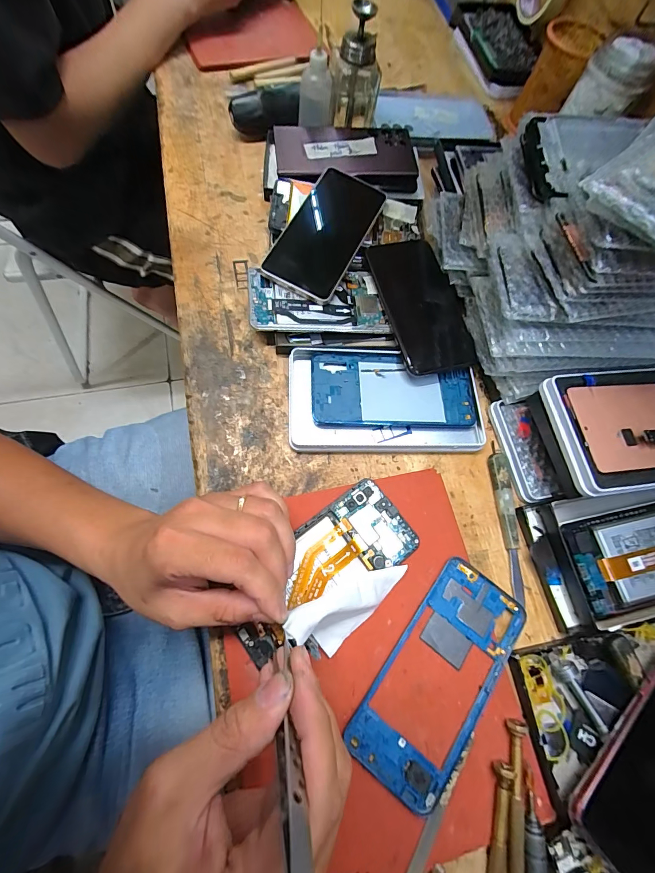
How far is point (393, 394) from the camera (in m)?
0.339
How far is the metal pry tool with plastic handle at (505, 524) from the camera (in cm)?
31.7
